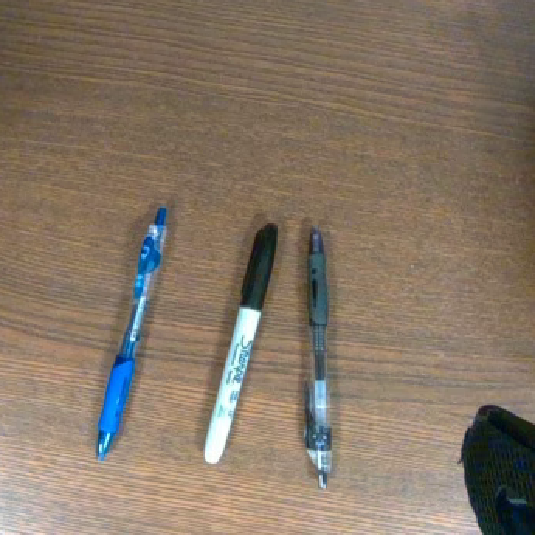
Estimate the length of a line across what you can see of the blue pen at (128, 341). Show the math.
True size: about 14.3 cm
Edge pixels: (100, 458), (162, 208)
Apparent size = sqrt((162 - 100)^2 + (458 - 208)^2) = 258 px
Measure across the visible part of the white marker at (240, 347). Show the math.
True size: about 13.6 cm
Edge pixels: (213, 463), (270, 223)
Apparent size = sqrt((270 - 213)^2 + (463 - 223)^2) = 247 px
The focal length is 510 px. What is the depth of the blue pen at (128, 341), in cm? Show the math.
Depth = focal length * true size / apparent size = 510 * 14.3 / 258 = 28.3 cm
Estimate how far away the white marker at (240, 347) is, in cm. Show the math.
Depth = focal length * true size / apparent size = 510 * 13.6 / 247 = 28.1 cm
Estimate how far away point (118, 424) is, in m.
0.277
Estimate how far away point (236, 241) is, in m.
0.298
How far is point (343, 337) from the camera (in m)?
0.290
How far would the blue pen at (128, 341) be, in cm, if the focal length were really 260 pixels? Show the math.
Depth = focal length * true size / apparent size = 260 * 14.3 / 258 = 14.4 cm
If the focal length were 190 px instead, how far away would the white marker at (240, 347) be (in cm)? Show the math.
Depth = focal length * true size / apparent size = 190 * 13.6 / 247 = 10.5 cm
